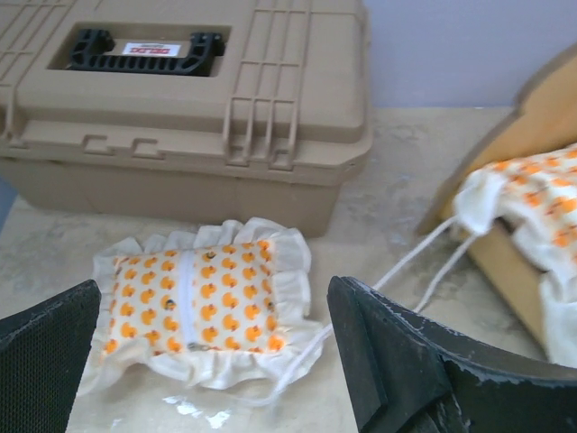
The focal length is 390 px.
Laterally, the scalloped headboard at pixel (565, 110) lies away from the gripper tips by 298 millimetres to the right.
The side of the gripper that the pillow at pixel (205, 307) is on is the left.
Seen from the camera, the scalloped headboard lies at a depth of 342 millimetres.
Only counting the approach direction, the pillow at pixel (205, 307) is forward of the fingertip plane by 114 millimetres.
